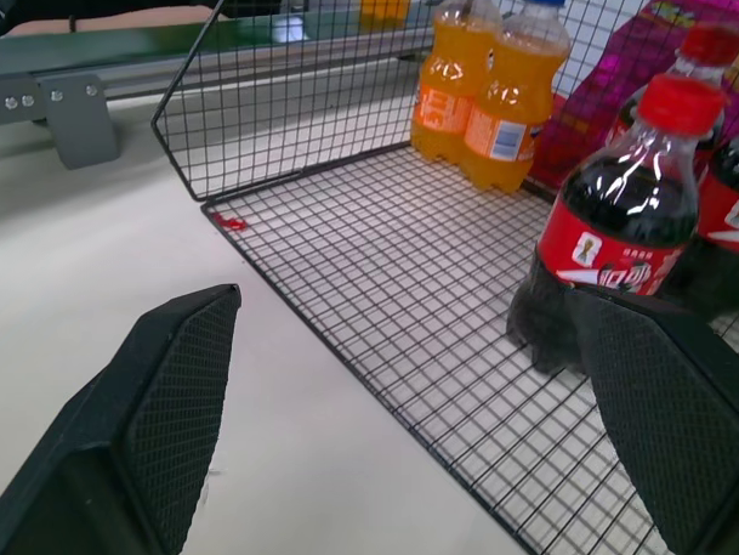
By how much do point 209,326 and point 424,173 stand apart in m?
0.372

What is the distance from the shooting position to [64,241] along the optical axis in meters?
0.305

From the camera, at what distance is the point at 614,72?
0.412 meters

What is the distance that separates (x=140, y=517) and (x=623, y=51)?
0.482 metres

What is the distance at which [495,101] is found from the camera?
1.212ft

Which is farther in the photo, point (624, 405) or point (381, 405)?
point (381, 405)

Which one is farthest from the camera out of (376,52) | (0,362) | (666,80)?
(376,52)

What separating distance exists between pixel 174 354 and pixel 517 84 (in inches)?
14.05

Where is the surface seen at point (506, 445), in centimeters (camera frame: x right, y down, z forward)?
(6.8, 8.3, 23.7)

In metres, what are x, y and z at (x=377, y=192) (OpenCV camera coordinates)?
(0.007, -0.070, 0.397)

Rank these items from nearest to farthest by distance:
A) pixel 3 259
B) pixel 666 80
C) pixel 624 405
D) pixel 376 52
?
pixel 624 405 < pixel 666 80 < pixel 3 259 < pixel 376 52

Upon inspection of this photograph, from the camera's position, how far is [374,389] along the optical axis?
0.249 meters

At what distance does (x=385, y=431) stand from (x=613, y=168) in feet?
0.523

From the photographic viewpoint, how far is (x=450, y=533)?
0.657 ft

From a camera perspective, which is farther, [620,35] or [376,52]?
[376,52]

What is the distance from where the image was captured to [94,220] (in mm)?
325

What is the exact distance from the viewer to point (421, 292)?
313mm

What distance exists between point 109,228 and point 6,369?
0.120 m

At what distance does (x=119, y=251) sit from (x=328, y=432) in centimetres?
18.5

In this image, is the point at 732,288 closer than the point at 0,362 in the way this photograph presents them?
No

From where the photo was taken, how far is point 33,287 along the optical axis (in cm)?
27.2

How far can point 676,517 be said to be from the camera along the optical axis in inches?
2.73

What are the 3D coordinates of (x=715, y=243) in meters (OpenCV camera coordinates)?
(0.197, -0.019, 0.275)
